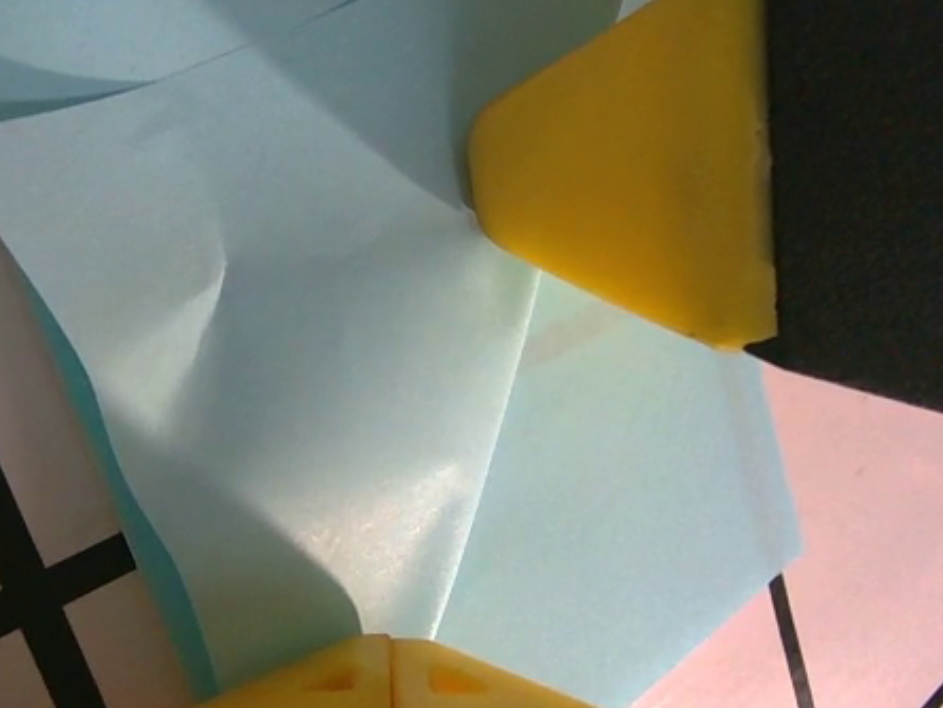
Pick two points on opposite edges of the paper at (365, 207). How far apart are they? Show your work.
Actual span ~ 5.9 cm
Endpoints: (300, 28), (476, 508)
Apparent span = sqrt((476 - 300)**2 + (508 - 28)**2) = 511 px
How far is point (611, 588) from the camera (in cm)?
11.5
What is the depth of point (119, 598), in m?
0.081
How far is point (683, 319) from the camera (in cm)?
7.7
